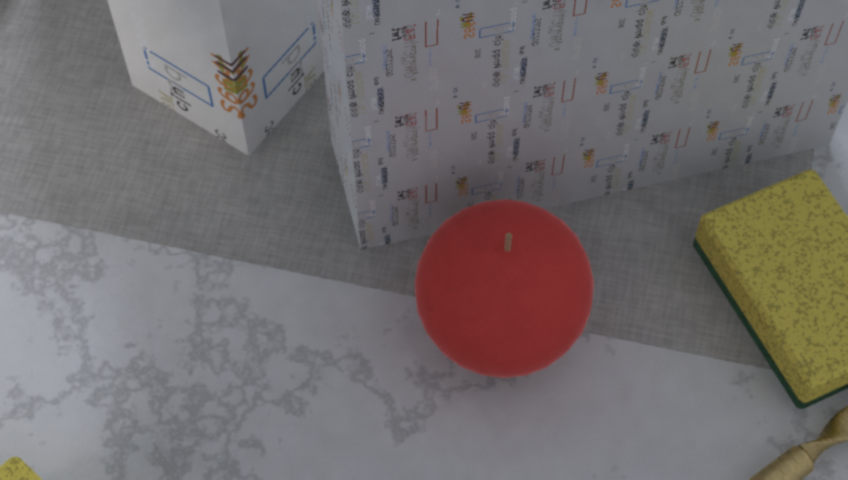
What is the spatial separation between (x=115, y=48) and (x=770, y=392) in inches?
13.31

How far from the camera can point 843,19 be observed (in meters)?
0.60

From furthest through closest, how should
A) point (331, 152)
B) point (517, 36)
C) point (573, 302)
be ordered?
point (331, 152) > point (573, 302) > point (517, 36)

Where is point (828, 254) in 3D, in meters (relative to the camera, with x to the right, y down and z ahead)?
(0.169, 0.006, 0.638)

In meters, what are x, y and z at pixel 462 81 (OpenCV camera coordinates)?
(0.014, -0.059, 0.574)

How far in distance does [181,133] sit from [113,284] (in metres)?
0.08

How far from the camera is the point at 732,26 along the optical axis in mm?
588

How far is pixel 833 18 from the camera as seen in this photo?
0.60 m

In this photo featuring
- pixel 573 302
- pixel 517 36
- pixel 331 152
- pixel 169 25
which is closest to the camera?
pixel 517 36

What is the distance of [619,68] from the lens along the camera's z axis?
59.4cm

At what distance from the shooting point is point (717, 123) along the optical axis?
2.132ft

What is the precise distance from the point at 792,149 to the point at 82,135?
32.1 cm

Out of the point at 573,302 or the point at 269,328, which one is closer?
the point at 573,302

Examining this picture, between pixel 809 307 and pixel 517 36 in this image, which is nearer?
pixel 517 36

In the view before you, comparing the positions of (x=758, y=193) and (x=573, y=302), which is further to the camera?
(x=758, y=193)

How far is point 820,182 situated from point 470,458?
0.628ft

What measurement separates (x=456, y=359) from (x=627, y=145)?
0.394ft

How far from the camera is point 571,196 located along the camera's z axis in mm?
673

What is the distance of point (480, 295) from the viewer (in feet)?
1.93

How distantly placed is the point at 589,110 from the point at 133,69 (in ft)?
0.71

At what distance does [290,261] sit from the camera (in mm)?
665

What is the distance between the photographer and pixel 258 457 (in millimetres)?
622

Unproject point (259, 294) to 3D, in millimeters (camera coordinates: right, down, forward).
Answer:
(-71, 23, 658)
